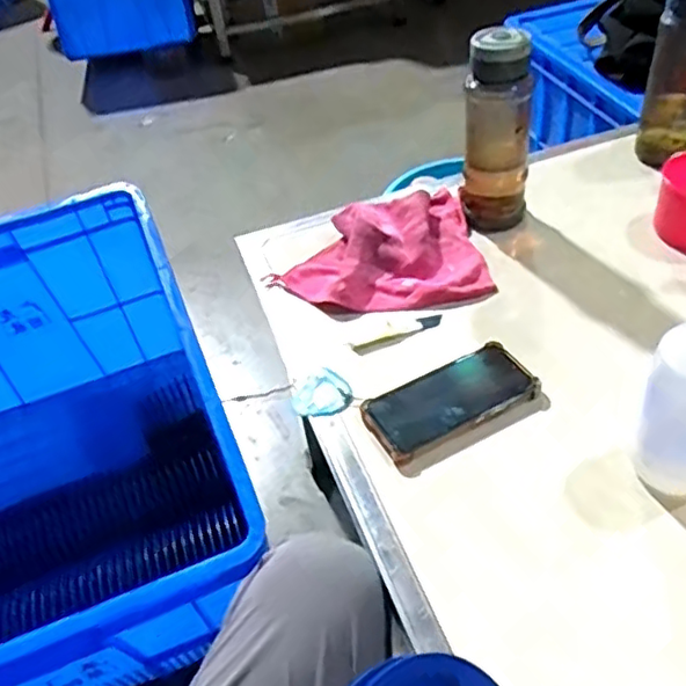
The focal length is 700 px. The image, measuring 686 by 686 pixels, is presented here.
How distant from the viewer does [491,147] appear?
2.630 ft

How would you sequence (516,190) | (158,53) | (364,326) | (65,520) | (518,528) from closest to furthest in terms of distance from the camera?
(518,528)
(364,326)
(516,190)
(65,520)
(158,53)

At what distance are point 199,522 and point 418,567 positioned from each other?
486 mm

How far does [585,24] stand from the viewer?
1.38 metres

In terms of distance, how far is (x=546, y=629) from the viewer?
52.6cm

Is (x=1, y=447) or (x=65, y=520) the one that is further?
(x=1, y=447)

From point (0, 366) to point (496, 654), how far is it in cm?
97.5

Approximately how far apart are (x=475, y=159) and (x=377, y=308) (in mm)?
214

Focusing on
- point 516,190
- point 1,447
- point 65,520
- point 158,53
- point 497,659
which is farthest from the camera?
point 158,53

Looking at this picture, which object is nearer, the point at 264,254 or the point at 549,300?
the point at 549,300

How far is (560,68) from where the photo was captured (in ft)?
4.79

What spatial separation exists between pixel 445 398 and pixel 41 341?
77.8 cm

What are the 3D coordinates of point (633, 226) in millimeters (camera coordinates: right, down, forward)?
(349, -140, 841)

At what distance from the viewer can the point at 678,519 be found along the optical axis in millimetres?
567

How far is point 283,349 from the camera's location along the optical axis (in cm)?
77.1

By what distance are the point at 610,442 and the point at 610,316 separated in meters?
0.19

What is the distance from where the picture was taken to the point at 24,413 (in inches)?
49.28

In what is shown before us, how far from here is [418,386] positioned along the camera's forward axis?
68.9cm

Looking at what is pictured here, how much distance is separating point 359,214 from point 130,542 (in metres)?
0.54

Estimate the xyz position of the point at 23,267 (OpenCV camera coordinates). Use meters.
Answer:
(-0.472, -0.112, 1.033)

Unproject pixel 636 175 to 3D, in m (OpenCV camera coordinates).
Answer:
(0.382, -0.218, 0.908)

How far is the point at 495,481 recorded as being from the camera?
60.1 cm

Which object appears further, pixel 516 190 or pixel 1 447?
pixel 1 447
